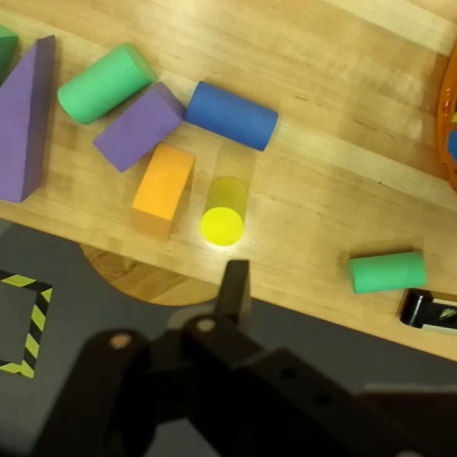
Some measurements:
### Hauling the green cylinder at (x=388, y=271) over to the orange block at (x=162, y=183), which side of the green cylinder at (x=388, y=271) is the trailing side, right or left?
right

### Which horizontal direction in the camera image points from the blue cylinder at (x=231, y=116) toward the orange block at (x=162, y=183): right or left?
left

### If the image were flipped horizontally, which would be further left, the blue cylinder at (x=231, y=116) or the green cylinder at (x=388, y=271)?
the green cylinder

